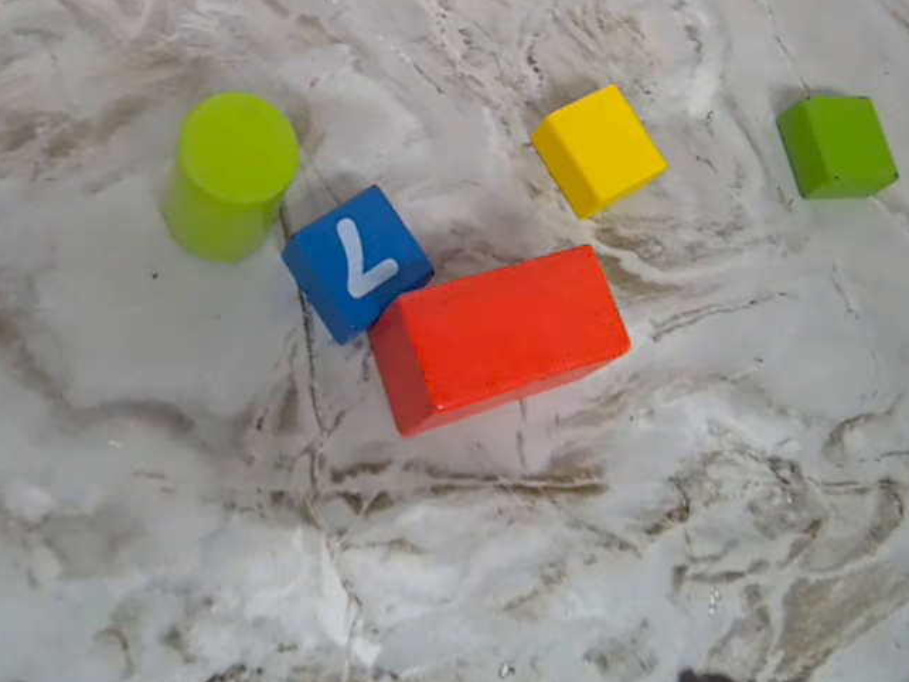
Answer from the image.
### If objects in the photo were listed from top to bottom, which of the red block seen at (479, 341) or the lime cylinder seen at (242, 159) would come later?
the red block

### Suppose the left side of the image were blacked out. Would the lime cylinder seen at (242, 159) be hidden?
yes

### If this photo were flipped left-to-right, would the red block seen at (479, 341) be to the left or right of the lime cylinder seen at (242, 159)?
left

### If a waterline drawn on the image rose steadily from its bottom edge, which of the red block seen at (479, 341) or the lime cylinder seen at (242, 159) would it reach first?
the red block

